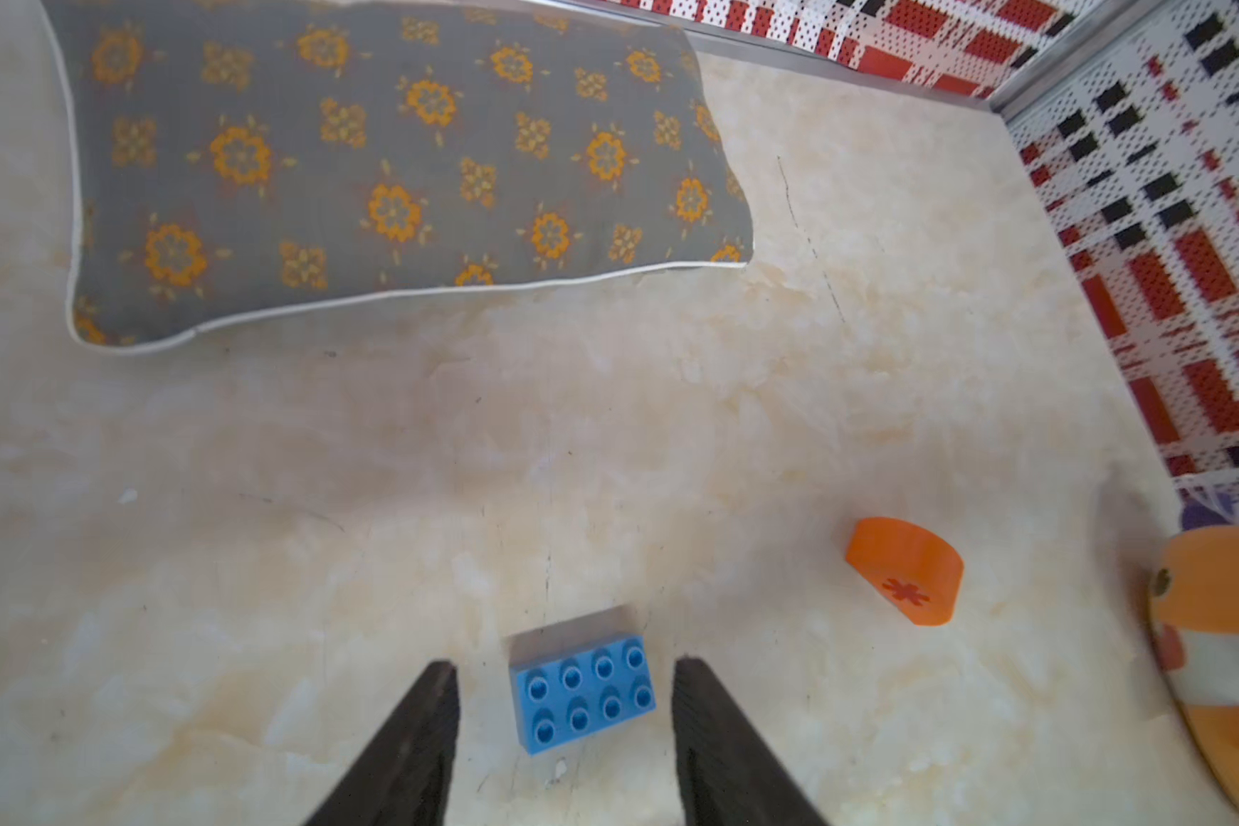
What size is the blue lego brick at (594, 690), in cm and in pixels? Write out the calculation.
True span: about 6.6 cm
Opposite edges: (515, 712), (649, 676)
Span in the image = sqrt((649 - 515)^2 + (712 - 676)^2) = 139 px
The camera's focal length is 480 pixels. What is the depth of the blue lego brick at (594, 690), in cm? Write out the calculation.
Depth = focal length * true span / span in the image = 480 * 6.6 / 139 = 22.8 cm
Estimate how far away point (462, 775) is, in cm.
21.3
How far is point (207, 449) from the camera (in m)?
0.218
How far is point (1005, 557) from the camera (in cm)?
35.3
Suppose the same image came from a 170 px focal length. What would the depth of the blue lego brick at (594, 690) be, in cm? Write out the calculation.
Depth = focal length * true span / span in the image = 170 * 6.6 / 139 = 8.1 cm
